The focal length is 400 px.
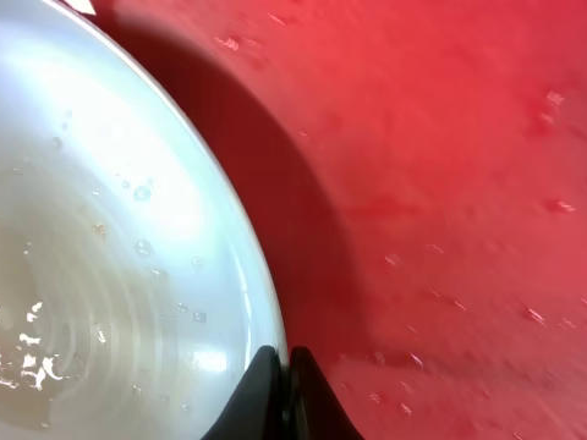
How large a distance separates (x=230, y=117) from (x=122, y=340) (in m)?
0.067

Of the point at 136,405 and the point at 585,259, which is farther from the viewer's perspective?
the point at 136,405

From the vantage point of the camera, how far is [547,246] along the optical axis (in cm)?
8.7

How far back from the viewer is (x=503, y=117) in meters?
0.084

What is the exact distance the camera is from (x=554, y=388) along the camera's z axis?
9.4 centimetres

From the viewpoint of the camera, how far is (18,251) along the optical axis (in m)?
0.110

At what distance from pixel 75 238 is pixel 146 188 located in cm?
2.8

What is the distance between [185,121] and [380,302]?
0.206 feet

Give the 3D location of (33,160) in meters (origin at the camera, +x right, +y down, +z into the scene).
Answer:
(-0.068, -0.015, 0.101)

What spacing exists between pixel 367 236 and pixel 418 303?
0.021m

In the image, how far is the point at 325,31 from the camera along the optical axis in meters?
0.087

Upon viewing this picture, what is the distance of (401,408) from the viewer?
0.338 ft

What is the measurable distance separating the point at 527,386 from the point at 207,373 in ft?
0.257

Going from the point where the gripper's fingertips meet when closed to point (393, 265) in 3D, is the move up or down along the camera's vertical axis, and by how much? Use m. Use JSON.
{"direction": "up", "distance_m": 0.024}

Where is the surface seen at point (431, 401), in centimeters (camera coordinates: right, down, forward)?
(3.5, 4.6, 10.1)

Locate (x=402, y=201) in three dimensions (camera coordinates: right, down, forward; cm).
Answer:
(2.5, -0.4, 9.2)

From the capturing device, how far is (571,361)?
9.2 centimetres

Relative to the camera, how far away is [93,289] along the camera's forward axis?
10.6cm

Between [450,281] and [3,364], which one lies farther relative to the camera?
[3,364]

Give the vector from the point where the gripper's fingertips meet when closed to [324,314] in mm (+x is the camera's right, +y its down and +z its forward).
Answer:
(10, -10, 7)

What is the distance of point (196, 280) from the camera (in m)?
0.097

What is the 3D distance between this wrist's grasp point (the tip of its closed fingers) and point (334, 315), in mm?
18

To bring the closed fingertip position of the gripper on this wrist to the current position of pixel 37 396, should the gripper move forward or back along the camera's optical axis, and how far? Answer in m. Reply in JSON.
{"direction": "forward", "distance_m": 0.023}
